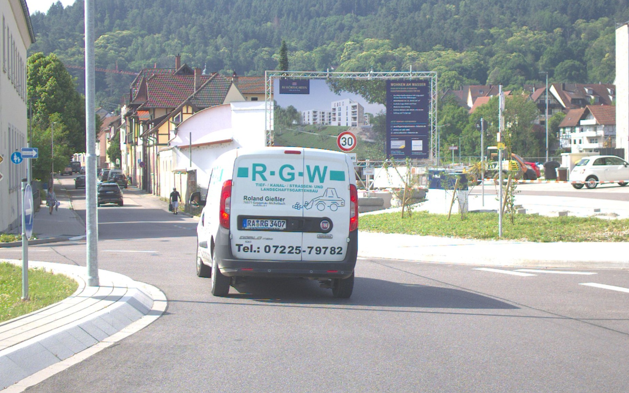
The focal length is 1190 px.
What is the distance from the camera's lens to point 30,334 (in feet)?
32.0

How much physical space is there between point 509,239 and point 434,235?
6.16 ft

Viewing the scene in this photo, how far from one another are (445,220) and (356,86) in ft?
49.1

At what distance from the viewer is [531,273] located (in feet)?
63.3

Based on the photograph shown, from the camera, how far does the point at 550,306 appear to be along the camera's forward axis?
1484cm

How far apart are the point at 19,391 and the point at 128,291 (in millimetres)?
5462

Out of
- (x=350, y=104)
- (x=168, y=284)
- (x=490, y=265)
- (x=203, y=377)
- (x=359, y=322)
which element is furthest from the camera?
(x=350, y=104)

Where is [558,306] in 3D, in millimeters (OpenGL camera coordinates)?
(3035, -1360, -14784)

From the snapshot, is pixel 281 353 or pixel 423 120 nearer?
pixel 281 353

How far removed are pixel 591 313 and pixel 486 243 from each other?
10.5 m

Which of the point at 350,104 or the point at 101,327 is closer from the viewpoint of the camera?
the point at 101,327

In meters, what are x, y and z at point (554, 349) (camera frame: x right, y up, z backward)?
(2.18, -1.38, -10.84)

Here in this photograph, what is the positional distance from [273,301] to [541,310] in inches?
127

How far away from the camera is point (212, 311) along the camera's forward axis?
1303 cm

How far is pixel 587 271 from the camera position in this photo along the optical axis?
19662mm

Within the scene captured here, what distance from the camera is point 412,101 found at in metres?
45.3

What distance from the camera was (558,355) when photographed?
10.3 meters

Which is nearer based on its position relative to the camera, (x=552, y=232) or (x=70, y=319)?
(x=70, y=319)

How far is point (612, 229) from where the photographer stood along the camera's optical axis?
26.0 metres

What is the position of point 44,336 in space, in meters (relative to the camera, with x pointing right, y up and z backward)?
(-2.22, -1.14, -9.72)

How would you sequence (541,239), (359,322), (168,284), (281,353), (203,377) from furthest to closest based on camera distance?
(541,239), (168,284), (359,322), (281,353), (203,377)

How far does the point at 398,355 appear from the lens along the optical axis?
10.2m

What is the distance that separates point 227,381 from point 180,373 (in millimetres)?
479
